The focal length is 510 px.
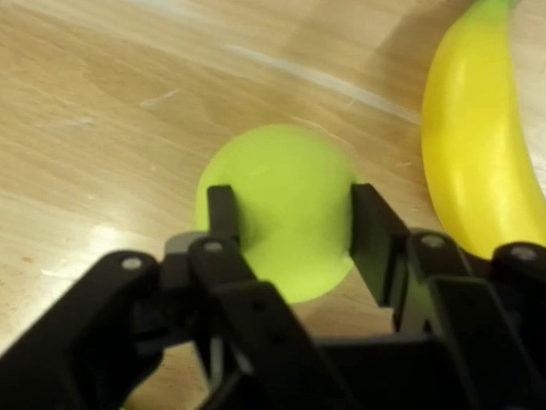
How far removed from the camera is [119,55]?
0.655 feet

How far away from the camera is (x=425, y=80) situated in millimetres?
200

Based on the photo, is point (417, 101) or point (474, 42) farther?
point (417, 101)

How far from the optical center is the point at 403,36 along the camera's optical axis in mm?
194

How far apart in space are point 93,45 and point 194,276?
0.411 feet

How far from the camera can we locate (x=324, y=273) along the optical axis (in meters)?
0.170

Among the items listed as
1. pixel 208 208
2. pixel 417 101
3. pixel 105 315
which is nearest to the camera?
pixel 105 315

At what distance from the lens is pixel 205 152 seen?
0.218m

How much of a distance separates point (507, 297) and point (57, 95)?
181 millimetres

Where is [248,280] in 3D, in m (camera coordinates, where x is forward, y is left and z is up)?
(0.106, 0.005, -0.016)

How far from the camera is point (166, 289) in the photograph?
11.5cm

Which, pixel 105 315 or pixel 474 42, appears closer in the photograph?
pixel 105 315

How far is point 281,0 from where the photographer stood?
7.44 inches

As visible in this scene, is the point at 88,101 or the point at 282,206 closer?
the point at 282,206

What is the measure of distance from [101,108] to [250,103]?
64 mm

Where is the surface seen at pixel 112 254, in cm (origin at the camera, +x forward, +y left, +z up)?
(11.8, 3.8, -1.2)

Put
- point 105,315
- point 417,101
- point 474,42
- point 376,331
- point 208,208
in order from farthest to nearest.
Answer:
point 376,331 → point 417,101 → point 474,42 → point 208,208 → point 105,315

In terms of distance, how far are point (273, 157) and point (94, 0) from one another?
0.094m

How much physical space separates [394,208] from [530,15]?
85 mm

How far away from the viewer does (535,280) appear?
0.118m

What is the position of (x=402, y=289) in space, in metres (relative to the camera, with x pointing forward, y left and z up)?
(0.134, -0.032, -0.021)

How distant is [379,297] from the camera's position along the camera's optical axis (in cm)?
14.8

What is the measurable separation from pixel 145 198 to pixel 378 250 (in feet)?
0.397
